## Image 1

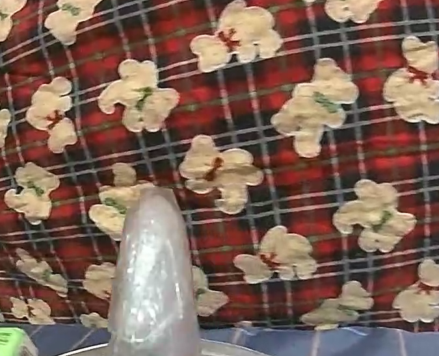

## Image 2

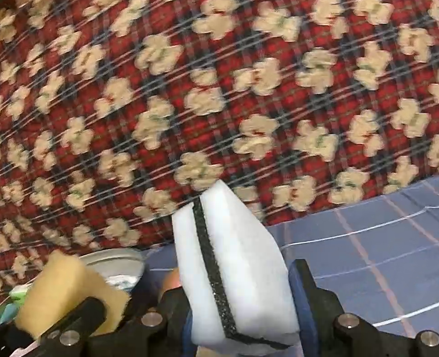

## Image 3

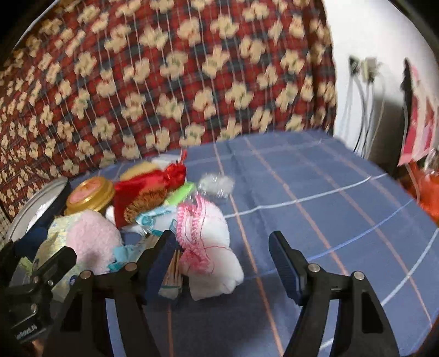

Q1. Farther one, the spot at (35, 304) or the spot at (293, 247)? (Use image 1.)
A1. The farther one is the spot at (35, 304).

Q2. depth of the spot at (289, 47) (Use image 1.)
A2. About 329 mm from the camera.

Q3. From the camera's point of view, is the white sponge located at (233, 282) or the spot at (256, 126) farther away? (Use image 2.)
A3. The spot at (256, 126), by depth.

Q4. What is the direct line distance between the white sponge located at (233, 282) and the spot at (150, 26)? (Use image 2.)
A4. 453 mm or so.

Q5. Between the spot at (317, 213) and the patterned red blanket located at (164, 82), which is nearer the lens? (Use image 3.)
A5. The spot at (317, 213) sits closer.

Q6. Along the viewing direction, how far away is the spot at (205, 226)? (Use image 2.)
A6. The camera is 104 mm from the spot at (205, 226).

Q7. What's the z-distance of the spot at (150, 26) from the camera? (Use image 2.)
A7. Approximately 412 mm.

